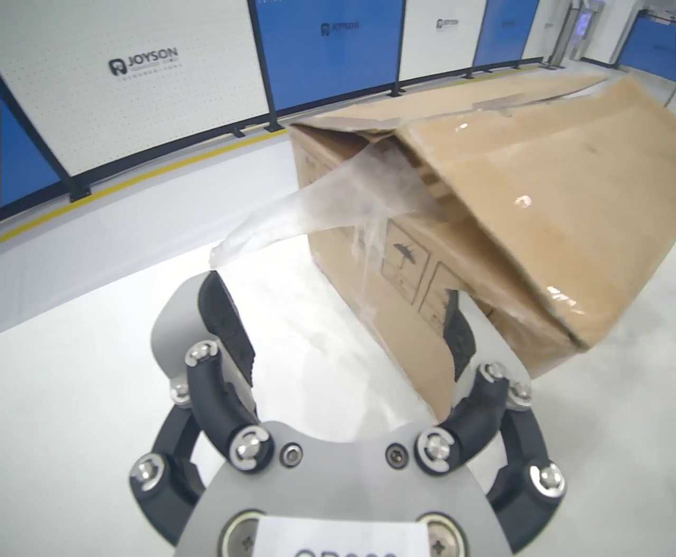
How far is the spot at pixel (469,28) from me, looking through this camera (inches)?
100.5
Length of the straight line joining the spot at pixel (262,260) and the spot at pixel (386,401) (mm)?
220
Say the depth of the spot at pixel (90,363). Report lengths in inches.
9.5
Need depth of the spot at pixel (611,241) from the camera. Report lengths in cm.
10.0
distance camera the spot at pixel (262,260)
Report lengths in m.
0.324
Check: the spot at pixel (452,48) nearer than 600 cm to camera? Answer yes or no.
yes
